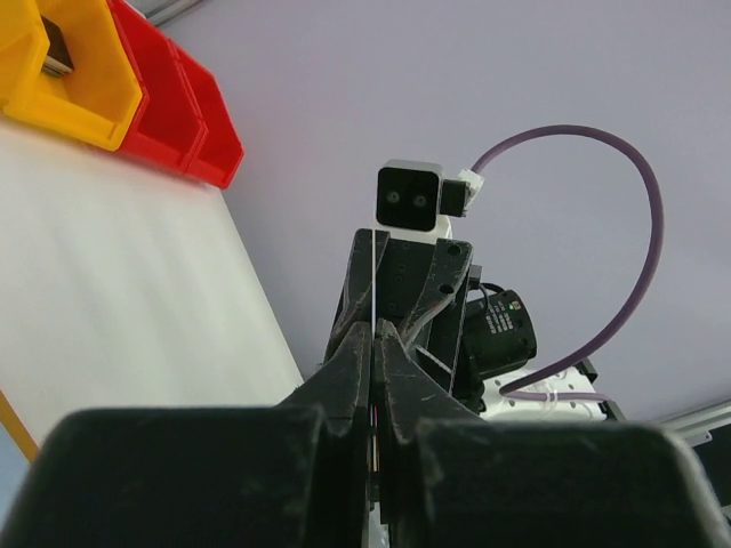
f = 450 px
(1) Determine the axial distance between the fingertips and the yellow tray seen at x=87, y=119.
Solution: about 302 millimeters
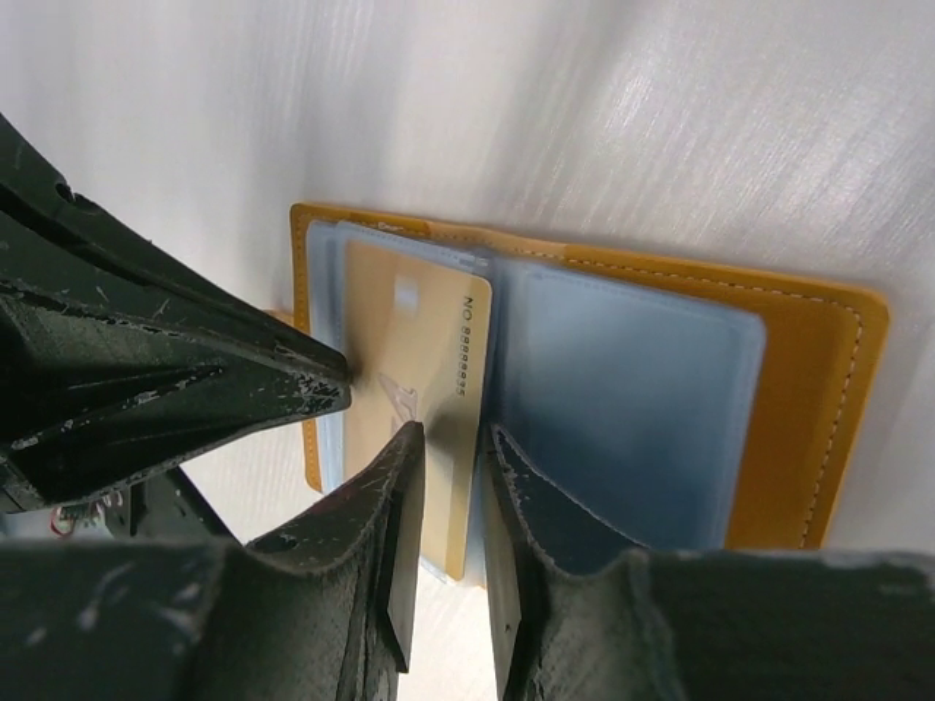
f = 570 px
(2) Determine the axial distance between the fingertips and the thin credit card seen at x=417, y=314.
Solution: about 22 millimeters
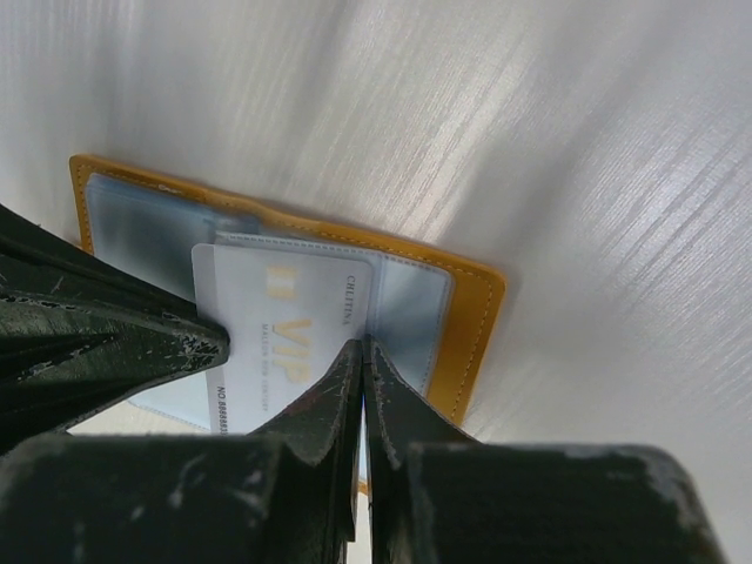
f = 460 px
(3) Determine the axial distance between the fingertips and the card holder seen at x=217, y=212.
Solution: about 33 millimeters
